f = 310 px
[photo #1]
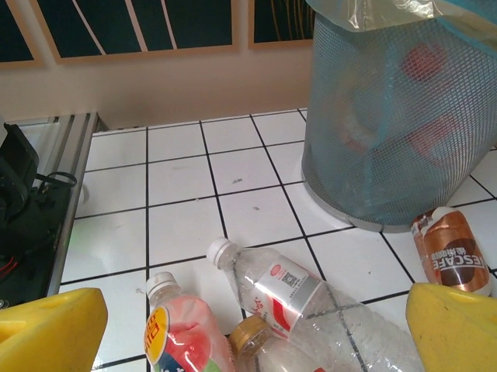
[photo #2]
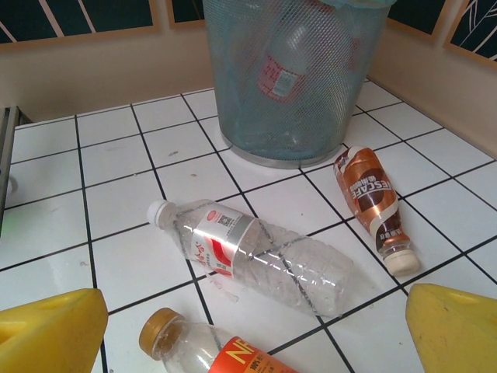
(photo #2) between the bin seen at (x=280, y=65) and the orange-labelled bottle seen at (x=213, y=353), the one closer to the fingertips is the orange-labelled bottle.
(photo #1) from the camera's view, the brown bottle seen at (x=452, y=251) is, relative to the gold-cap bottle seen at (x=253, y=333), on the right.
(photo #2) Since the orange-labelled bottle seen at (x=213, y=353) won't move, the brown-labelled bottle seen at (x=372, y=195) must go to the left in the image to meet it.
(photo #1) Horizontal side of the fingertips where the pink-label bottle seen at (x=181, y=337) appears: left
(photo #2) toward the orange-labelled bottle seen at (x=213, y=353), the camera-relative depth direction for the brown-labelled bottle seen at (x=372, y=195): closer
